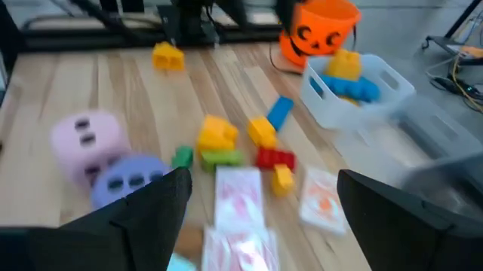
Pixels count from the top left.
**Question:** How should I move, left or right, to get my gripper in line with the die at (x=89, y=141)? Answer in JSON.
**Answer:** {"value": "left"}

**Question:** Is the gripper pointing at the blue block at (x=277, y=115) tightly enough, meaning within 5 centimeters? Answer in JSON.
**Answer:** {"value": false}

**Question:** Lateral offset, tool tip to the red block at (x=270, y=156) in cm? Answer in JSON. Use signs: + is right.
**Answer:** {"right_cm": 3.5}

